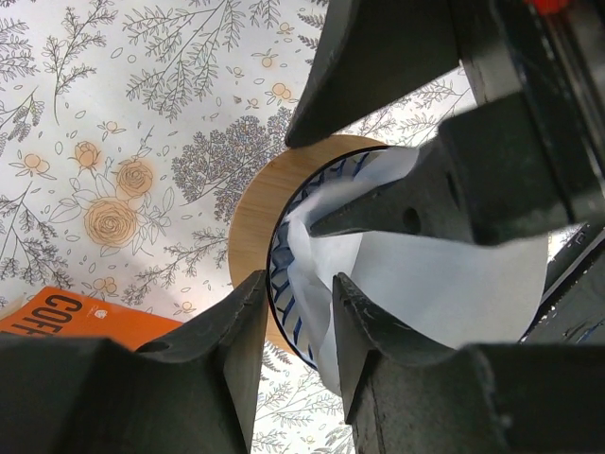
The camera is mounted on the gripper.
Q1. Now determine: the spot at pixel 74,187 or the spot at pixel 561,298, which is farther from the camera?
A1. The spot at pixel 561,298

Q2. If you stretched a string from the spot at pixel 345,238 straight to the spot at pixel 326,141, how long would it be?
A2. ~5.0 centimetres

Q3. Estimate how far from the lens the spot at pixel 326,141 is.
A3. ~18.4 centimetres

